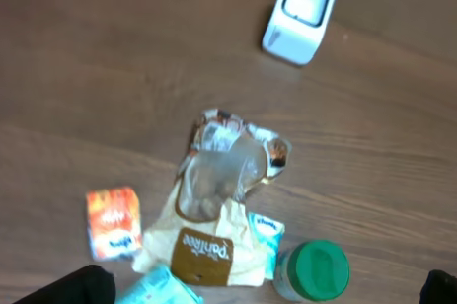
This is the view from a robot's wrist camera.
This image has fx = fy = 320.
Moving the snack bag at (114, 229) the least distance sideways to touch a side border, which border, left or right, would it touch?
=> left
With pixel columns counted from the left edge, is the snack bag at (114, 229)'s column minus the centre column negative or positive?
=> negative
